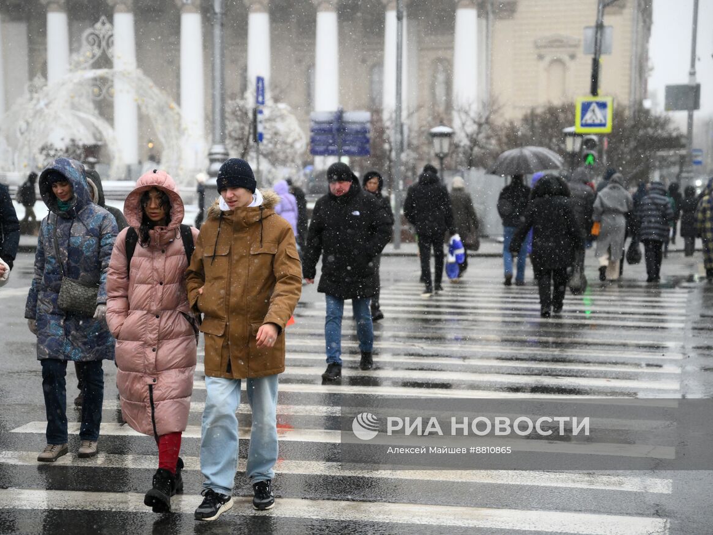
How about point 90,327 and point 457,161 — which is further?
point 457,161

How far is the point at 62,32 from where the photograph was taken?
63.9m

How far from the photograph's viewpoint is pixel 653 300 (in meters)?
16.9

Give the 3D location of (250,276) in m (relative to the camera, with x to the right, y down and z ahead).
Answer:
(-0.56, 0.05, 5.66)

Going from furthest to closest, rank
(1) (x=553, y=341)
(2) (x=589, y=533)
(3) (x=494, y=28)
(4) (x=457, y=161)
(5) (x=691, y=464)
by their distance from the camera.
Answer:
(3) (x=494, y=28)
(4) (x=457, y=161)
(1) (x=553, y=341)
(5) (x=691, y=464)
(2) (x=589, y=533)

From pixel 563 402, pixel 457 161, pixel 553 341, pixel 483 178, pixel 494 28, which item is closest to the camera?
pixel 563 402

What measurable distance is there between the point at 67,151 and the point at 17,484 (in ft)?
133

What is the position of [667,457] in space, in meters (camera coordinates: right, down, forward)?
(1.98, 1.21, 6.87)

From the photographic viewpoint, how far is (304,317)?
1457cm

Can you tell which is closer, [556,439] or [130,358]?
[130,358]

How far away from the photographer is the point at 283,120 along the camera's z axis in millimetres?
57824

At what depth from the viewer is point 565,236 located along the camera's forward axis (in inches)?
546

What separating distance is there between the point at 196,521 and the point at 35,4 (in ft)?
215

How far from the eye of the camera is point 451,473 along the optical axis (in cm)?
647

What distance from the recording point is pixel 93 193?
7583 mm

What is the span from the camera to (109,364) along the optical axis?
1075 cm

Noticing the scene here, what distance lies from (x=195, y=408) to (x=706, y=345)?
629 centimetres

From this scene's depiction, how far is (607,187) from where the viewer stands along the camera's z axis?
19553mm

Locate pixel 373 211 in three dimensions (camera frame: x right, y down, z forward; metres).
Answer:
(0.16, -0.52, 10.01)

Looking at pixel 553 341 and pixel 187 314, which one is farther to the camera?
pixel 553 341

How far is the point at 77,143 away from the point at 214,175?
21.7 metres

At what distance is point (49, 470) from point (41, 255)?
136 centimetres

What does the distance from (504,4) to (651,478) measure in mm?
61855
